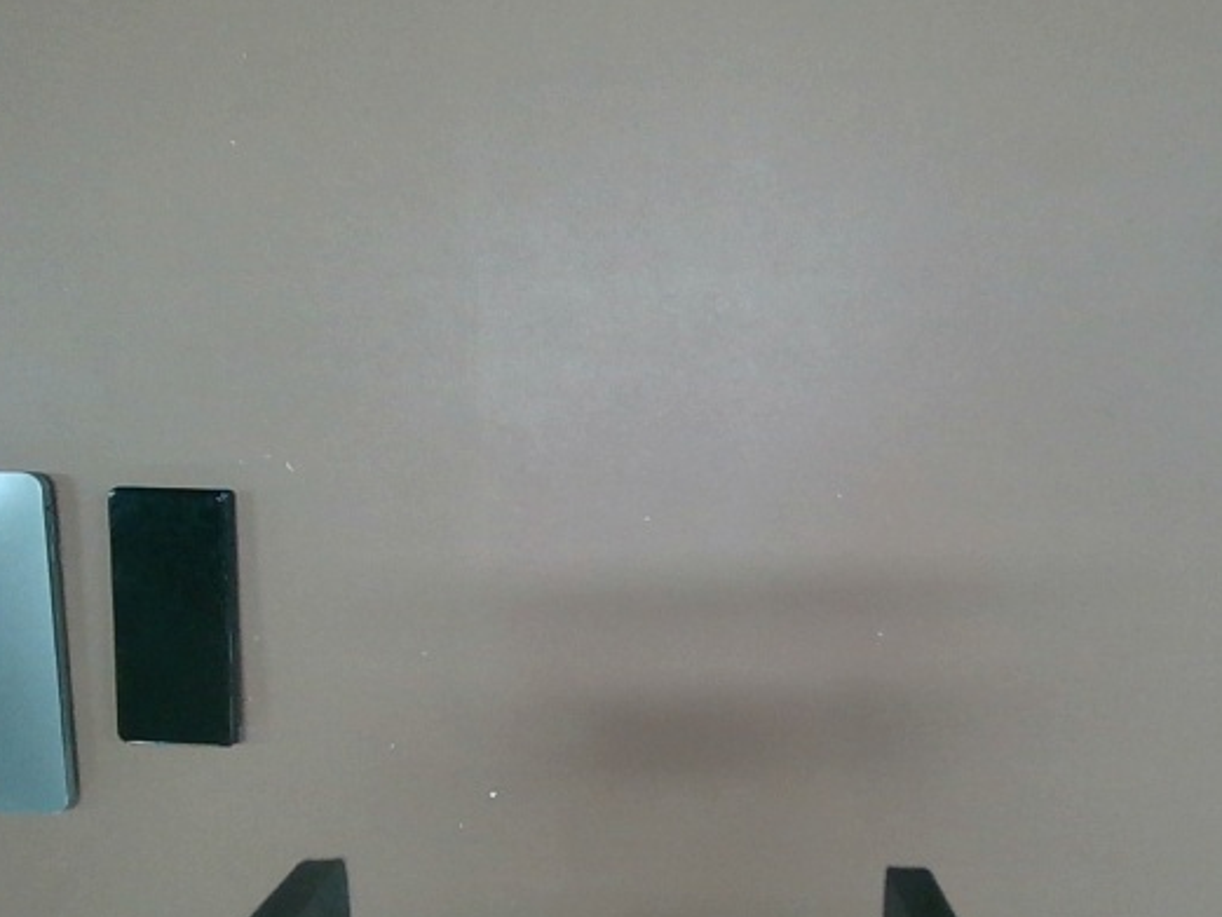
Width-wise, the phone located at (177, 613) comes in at 7.5 cm.
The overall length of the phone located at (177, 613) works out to 15.5 cm.
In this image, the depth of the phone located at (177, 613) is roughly 54.1 cm.
